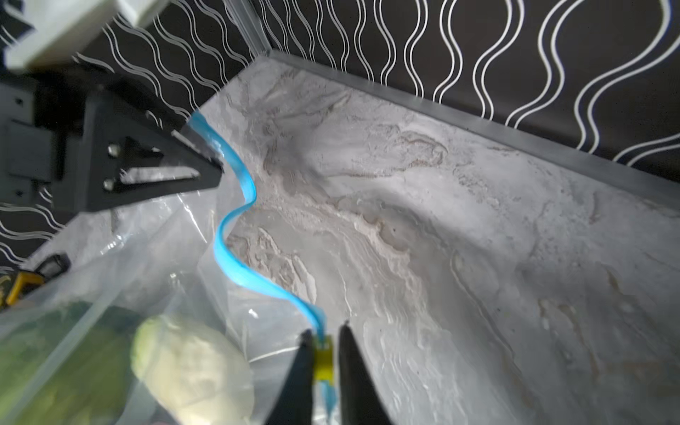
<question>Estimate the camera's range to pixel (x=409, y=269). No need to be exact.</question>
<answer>18 cm</answer>
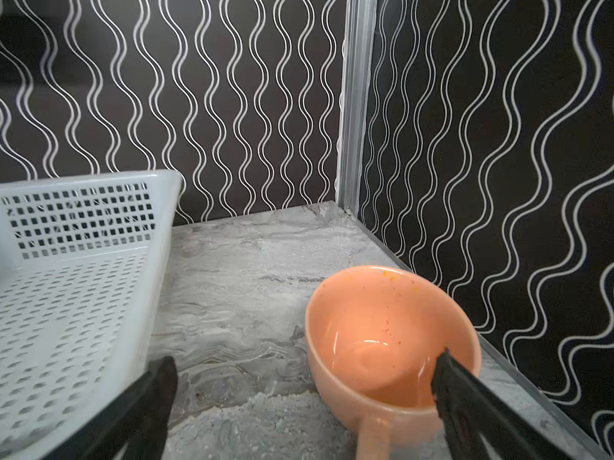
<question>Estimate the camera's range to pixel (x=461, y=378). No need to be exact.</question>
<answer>8 cm</answer>
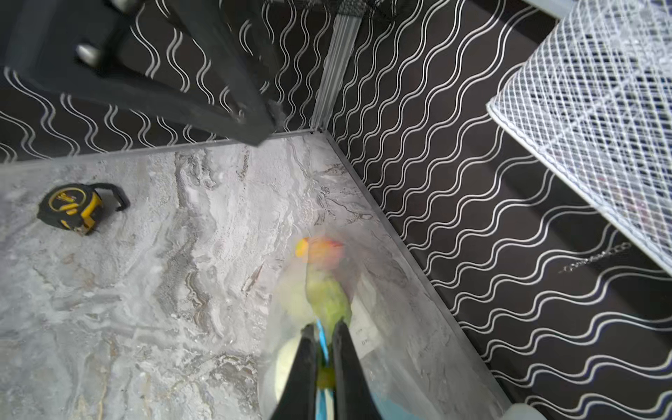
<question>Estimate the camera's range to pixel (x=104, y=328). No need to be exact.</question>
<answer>29 cm</answer>
